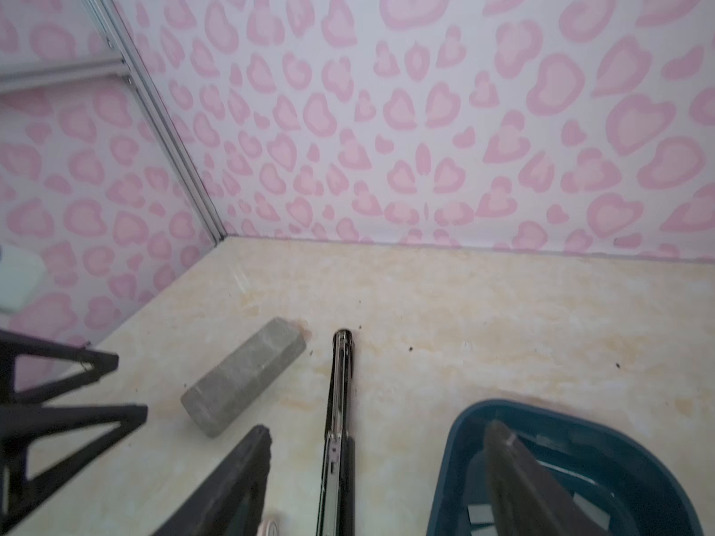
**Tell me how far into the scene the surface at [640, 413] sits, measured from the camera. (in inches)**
roughly 11.5 inches

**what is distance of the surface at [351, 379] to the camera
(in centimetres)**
roughly 38.9 centimetres

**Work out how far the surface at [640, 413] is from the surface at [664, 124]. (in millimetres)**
roughly 355 millimetres

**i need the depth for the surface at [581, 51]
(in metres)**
roughly 0.377 metres

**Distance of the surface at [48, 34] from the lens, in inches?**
roughly 22.2 inches

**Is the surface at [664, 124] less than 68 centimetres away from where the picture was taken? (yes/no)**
yes

